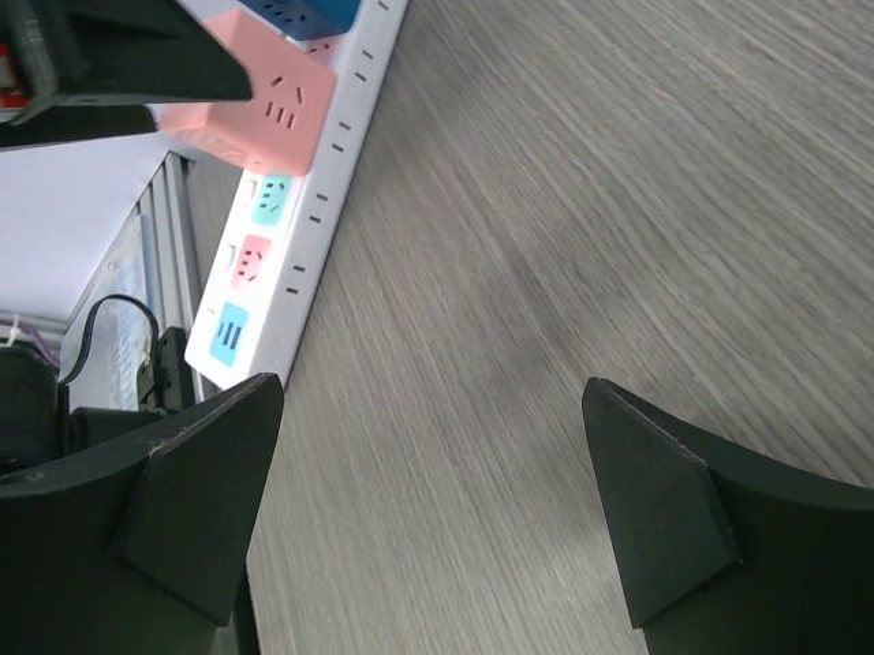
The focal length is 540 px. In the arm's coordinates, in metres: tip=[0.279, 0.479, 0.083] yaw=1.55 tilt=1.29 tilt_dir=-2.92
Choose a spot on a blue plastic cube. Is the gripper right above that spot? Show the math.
Blue plastic cube: at (320, 21)
Going straight down, the gripper lands at: (541, 419)
Gap right in the picture ≈ -0.091 m
Gap up in the picture ≈ 0.215 m
Picture right, in the arm's axes = (cos(yaw), sin(yaw)) = (cos(1.55), sin(1.55)) = (0.021, 1.000)
Picture up, in the arm's axes = (-sin(yaw), cos(yaw)) = (-1.000, 0.021)
Move = gap right · picture right + gap up · picture up = -0.091 · (0.021, 1.000) + 0.215 · (-1.000, 0.021) = (-0.217, -0.086) m
New position = tip + move = (0.279, 0.479) + (-0.217, -0.086) = (0.062, 0.393) m
Distance to move = √((-0.217)² + (-0.086)²) = 0.233 m
Lined up (within 0.02 m)? 0.233 ≥ 0.02, so no
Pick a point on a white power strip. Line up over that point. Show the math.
White power strip: at (283, 219)
Going straight down, the gripper lands at: (541, 419)
Gap right in the picture ≈ -0.136 m
Gap up in the picture ≈ 0.119 m
Picture right, in the arm's axes = (cos(yaw), sin(yaw)) = (cos(1.55), sin(1.55)) = (0.021, 1.000)
Picture up, in the arm's axes = (-sin(yaw), cos(yaw)) = (-1.000, 0.021)
Move = gap right · picture right + gap up · picture up = -0.136 · (0.021, 1.000) + 0.119 · (-1.000, 0.021) = (-0.122, -0.134) m
New position = tip + move = (0.279, 0.479) + (-0.122, -0.134) = (0.157, 0.345) m
Distance to move = √((-0.122)² + (-0.134)²) = 0.181 m
Lined up already (within 0.02 m)? 0.181 ≥ 0.02, so no
